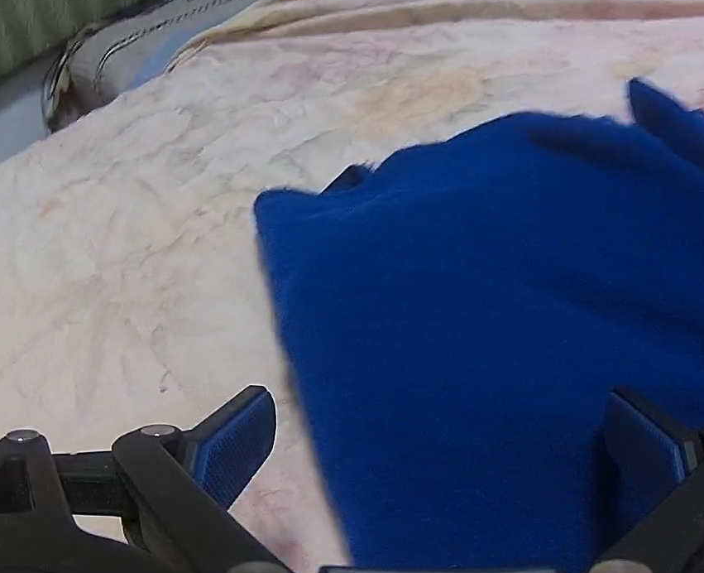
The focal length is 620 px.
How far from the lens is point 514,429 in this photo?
0.150 metres

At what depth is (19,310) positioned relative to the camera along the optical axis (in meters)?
0.354

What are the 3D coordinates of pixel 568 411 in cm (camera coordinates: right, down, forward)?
(5.3, 3.2, 14.5)

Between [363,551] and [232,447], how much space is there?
0.201 feet

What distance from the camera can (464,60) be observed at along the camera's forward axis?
1.388 ft

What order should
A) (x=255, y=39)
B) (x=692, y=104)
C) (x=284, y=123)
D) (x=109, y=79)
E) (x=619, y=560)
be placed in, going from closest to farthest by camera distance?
1. (x=619, y=560)
2. (x=692, y=104)
3. (x=284, y=123)
4. (x=255, y=39)
5. (x=109, y=79)

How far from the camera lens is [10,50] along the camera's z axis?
114.0 centimetres

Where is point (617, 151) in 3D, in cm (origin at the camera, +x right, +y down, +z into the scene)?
(10.3, -5.3, 22.1)

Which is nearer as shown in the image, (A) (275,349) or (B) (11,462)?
(B) (11,462)

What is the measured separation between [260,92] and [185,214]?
0.172 m

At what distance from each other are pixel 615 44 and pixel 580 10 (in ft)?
0.221

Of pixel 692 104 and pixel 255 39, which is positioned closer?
pixel 692 104

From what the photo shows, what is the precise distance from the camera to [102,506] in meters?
0.094

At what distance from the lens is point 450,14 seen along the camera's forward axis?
0.487 meters

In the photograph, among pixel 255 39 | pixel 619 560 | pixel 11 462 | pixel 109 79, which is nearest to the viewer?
pixel 619 560

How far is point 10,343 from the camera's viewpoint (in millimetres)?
330

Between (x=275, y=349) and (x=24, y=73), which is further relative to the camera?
(x=24, y=73)

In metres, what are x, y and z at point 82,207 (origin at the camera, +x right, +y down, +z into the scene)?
(-0.206, -0.056, 0.435)

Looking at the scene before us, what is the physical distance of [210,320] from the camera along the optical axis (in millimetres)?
294

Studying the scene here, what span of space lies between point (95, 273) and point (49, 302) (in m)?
0.035

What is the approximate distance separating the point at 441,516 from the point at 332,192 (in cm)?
20.5

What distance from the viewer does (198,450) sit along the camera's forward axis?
0.109m
